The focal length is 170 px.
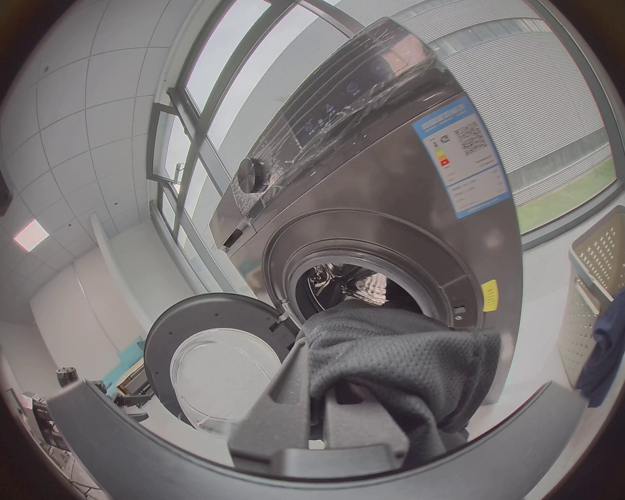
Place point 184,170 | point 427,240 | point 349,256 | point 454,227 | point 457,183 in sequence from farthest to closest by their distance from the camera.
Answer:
point 184,170 > point 349,256 > point 427,240 > point 454,227 > point 457,183

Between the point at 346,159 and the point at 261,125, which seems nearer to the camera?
the point at 346,159

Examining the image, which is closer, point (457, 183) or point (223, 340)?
point (457, 183)

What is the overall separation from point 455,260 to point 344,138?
0.637 ft

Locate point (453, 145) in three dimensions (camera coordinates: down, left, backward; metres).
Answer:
(-0.100, -0.135, -0.117)

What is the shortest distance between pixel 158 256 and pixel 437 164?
4.42m

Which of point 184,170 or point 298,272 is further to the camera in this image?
point 184,170

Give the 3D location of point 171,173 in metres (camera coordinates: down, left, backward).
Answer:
(-1.172, 2.206, -2.000)

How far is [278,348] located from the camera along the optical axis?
400 mm

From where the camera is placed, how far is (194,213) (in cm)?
220.9

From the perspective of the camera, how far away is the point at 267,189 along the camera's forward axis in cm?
25.1

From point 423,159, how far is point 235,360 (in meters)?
0.50

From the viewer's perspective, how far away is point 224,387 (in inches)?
12.54

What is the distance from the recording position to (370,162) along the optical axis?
16.8cm

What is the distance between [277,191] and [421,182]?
7.68 inches

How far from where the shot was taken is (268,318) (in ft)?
1.31

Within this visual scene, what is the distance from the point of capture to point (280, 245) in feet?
1.07

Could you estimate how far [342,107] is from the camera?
145 mm

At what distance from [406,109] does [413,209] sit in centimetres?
10.6

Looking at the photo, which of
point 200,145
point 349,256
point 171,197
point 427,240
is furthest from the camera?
point 171,197

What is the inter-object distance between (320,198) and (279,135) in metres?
0.10

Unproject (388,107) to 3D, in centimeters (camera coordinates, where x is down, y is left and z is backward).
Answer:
(-14.1, -7.4, -12.8)

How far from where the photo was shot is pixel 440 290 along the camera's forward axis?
7.89 inches
